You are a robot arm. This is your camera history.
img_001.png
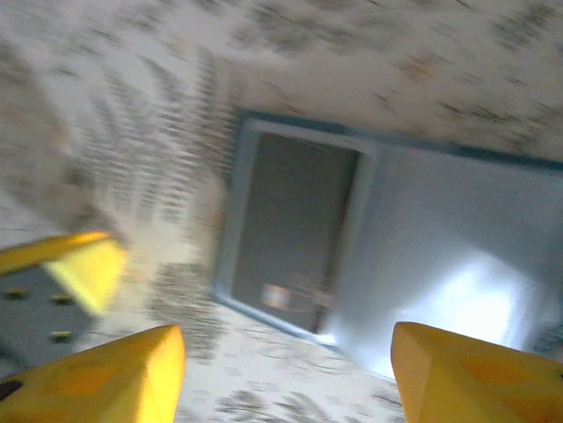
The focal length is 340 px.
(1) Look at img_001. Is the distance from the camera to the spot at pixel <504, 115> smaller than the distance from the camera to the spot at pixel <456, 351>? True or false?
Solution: false
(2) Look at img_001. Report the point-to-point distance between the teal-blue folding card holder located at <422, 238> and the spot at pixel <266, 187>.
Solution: 7.2cm
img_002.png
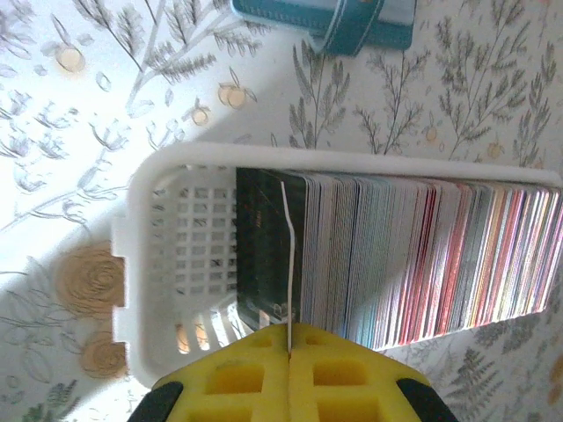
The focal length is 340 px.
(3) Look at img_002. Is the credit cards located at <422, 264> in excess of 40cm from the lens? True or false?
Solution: false
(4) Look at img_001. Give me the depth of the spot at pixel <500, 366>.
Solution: 7.0cm
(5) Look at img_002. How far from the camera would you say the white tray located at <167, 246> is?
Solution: 16.7cm
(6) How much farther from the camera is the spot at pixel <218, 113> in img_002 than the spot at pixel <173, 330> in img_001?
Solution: 7.8cm
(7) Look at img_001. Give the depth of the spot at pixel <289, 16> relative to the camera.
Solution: 16.2cm
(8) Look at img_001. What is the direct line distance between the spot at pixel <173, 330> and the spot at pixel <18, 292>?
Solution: 10.3cm
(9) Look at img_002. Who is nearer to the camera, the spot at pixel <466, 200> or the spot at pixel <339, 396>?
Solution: the spot at pixel <339, 396>
